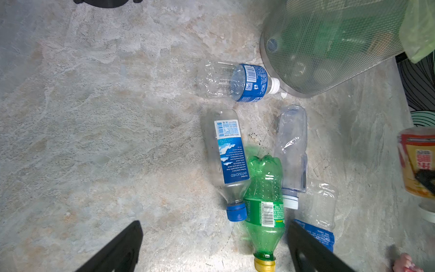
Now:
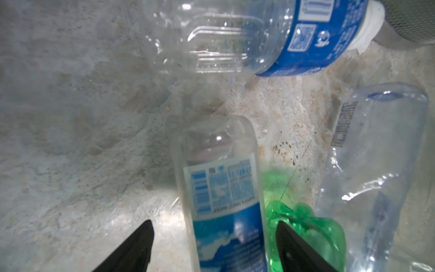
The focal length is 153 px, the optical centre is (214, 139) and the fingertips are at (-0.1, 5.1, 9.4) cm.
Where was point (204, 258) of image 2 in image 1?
[222, 153]
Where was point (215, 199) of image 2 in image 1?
[225, 132]
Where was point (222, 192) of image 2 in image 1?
[227, 129]
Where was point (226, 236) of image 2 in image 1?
[229, 145]
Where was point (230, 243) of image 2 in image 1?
[231, 148]
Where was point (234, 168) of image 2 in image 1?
[231, 122]
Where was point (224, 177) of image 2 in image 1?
[227, 125]
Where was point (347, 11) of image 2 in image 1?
[261, 80]
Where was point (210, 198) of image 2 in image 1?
[223, 131]
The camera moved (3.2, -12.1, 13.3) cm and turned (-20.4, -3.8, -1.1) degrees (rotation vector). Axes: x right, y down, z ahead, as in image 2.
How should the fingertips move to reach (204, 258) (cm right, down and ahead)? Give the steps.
In image 1: (222, 153)
Lens distortion: small
Corrected for the turn = (222, 153) rotated by (20.4, 3.8, 1.1) degrees = (233, 98)
Shift in y = 98 − 258 = -160 px
Pixels from centre = 98 − 139 = -41 px
Depth = (focal length × move down − pixels from centre × move ahead) ÷ shift = (153 × (-12.1) − (-41) × 13.3) ÷ (-160) = (-1851.3 − (-545.3)) ÷ (-160) = -1306 ÷ (-160) = 8.2 cm
Right of the camera ≈ -0.6 cm
Down from the camera ≈ 6.0 cm
From the fingertips = (right, down, depth) − fingertips = (-0.6, 6.0, 8.2) − (-0.1, 5.1, 9.4) = (-0.5, 0.9, -1.2) cm
Would closing now pinch that exact spot? yes
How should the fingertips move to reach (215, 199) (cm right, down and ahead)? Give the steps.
In image 1: (225, 132)
Lens distortion: small
Corrected for the turn = (225, 132) rotated by (20.4, 3.8, 1.1) degrees = (237, 74)
Shift in y = 74 − 199 = -125 px
Pixels from centre = 74 − 139 = -65 px
Depth = (focal length × move down − pixels from centre × move ahead) ÷ shift = (153 × (-12.1) − (-65) × 13.3) ÷ (-125) = (-1851.3 − (-864.5)) ÷ (-125) = -986.8 ÷ (-125) = 7.9 cm
Right of the camera ≈ 0.0 cm
Down from the camera ≈ 2.9 cm
From the fingertips = (right, down, depth) − fingertips = (0.0, 2.9, 7.9) − (-0.1, 5.1, 9.4) = (0.1, -2.2, -1.5) cm
Would closing now pinch that exact spot? no
